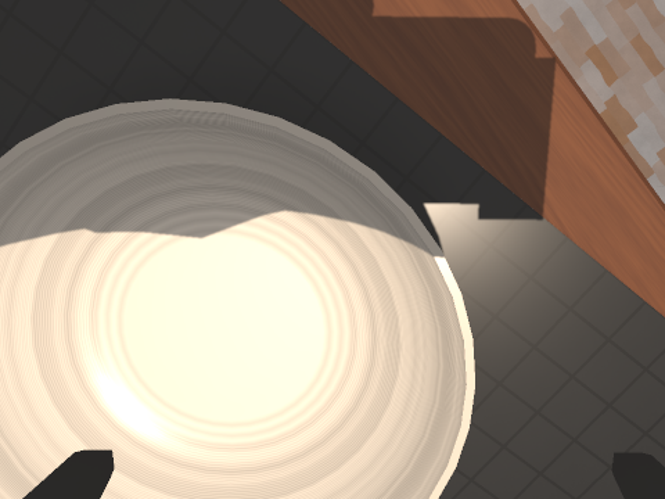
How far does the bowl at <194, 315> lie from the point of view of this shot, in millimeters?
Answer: Estimated at 268 mm.
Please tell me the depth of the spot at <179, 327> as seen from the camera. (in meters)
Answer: 0.270 m.
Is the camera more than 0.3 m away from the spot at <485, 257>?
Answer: no
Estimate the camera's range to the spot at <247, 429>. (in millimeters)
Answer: Around 281 mm.
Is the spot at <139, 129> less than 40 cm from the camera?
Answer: yes
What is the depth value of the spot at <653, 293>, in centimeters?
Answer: Looks like 25.9 cm.
